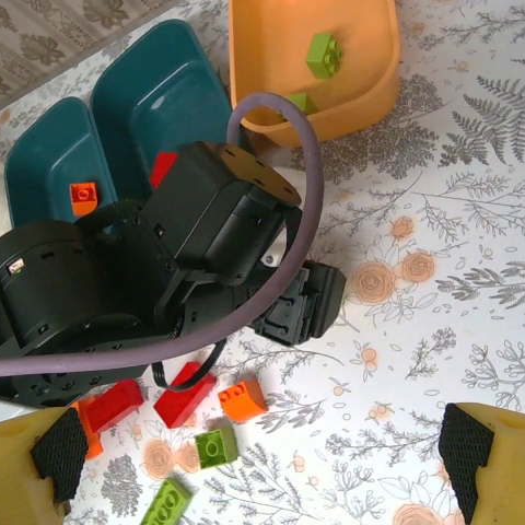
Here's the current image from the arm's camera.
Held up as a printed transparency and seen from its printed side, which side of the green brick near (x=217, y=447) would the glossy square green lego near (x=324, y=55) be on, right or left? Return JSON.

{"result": "right"}

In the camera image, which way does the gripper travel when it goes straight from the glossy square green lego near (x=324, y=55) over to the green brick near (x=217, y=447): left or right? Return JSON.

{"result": "left"}

